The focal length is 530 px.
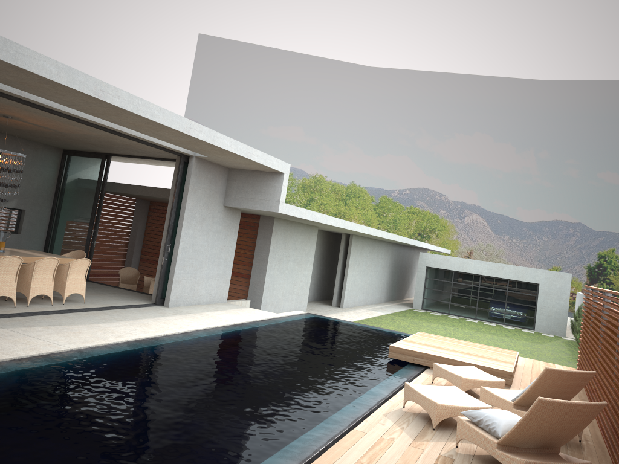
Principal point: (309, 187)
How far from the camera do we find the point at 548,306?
23.8 meters

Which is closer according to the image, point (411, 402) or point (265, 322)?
point (411, 402)

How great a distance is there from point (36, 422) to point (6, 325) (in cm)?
377

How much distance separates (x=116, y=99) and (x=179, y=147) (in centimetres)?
371

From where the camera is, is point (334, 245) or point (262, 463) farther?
point (334, 245)

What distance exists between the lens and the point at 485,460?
5080 mm

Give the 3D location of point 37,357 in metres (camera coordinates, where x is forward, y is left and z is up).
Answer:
(6.27, 3.20, -2.01)

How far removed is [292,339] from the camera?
32.0 feet

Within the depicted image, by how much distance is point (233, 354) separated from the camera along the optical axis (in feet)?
25.9

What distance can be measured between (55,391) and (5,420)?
2.78 ft

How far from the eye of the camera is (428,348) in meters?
9.43

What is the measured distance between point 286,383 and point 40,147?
10.1 m

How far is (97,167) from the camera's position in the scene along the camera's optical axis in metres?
13.7

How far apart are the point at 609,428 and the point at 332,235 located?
17.8 metres

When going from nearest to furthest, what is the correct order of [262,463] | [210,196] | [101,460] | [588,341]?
[101,460], [262,463], [588,341], [210,196]

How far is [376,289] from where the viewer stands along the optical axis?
1002 inches

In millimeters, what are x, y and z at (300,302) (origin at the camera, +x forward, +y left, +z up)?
(17517, 287, -3779)

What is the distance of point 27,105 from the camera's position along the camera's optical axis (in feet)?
26.8

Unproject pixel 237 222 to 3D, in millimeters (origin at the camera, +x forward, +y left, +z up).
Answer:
(13465, 1821, -894)

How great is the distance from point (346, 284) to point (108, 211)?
9.67 metres

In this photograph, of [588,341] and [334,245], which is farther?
[334,245]

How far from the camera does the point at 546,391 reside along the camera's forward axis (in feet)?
20.0

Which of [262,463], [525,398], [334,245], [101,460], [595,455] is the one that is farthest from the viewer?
[334,245]
